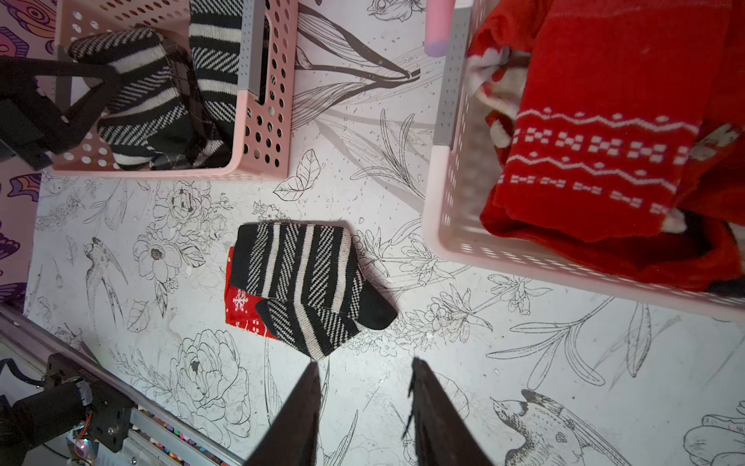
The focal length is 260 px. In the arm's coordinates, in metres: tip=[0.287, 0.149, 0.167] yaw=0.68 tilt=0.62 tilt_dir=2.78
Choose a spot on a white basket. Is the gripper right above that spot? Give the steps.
White basket: at (446, 201)
Spot straight below the gripper: (424, 297)
Error right in the image: about 0.024 m
Error up in the image: about 0.073 m
Image right, in the arm's axes = (cos(yaw), sin(yaw)) = (cos(0.68), sin(0.68)) = (0.778, 0.629)
Image up, in the arm's axes = (-sin(yaw), cos(yaw)) = (-0.629, 0.778)
Move = error right * image right + error up * image up = 0.024 * (0.778, 0.629) + 0.073 * (-0.629, 0.778) = (-0.027, 0.072) m
Goal = tip + move = (0.287, 0.149) + (-0.027, 0.072) = (0.260, 0.221) m
Distance to move = sqrt((-0.027)^2 + 0.072^2) = 0.077 m
Lined up (within 0.02 m)? 0.077 >= 0.02, so no
